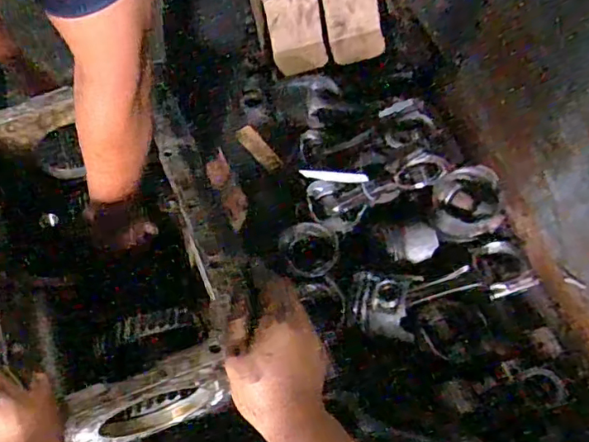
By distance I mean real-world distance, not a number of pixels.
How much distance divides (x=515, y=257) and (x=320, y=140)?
351 millimetres

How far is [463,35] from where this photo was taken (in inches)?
36.55

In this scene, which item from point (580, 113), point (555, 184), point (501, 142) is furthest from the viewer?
point (501, 142)

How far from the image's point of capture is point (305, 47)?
1.01 meters

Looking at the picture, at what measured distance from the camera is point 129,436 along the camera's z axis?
20.70 inches

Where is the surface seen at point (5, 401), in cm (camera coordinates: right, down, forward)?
(-21.9, 13.7, 38.0)

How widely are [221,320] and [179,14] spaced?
2.609ft

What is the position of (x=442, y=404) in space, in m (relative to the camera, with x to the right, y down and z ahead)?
(0.194, 0.246, 0.748)

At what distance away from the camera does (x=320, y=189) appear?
0.90 meters

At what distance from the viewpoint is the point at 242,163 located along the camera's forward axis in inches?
39.55

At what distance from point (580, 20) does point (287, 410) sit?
0.58 meters

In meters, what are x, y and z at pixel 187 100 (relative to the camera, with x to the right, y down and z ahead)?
(-0.212, -0.236, 1.050)

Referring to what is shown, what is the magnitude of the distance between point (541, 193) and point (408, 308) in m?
0.25

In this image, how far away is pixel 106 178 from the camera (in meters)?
0.54

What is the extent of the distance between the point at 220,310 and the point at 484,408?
1.458 feet

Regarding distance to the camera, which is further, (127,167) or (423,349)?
(423,349)

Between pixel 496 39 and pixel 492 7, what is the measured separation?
0.05m

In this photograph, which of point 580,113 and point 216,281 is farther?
point 580,113

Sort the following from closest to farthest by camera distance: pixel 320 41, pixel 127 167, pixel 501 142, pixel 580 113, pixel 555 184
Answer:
pixel 127 167 < pixel 580 113 < pixel 555 184 < pixel 501 142 < pixel 320 41

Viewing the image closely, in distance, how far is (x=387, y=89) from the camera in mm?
1152

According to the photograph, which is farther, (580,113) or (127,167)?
(580,113)

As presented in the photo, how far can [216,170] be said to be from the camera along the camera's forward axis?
94.9cm

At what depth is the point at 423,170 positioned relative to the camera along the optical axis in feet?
2.75
